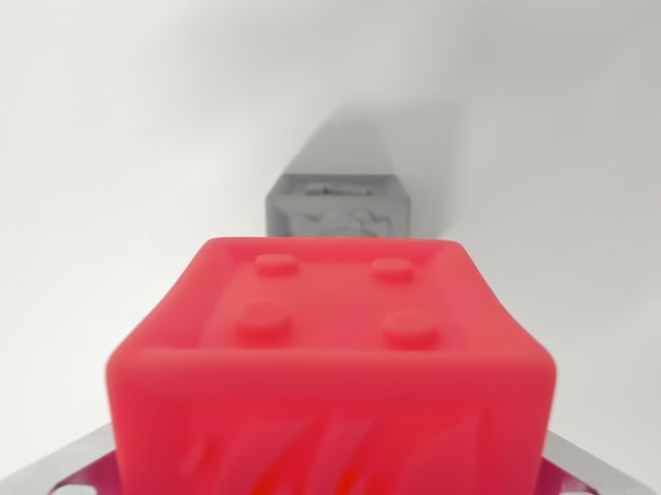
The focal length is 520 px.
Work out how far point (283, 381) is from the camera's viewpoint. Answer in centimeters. 6.6 cm
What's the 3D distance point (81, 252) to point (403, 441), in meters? 0.227 m
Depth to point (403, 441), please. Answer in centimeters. 6.8 cm
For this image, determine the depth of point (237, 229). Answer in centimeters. 24.8 cm
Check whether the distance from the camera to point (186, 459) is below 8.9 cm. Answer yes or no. Yes
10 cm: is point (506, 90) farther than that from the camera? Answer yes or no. Yes
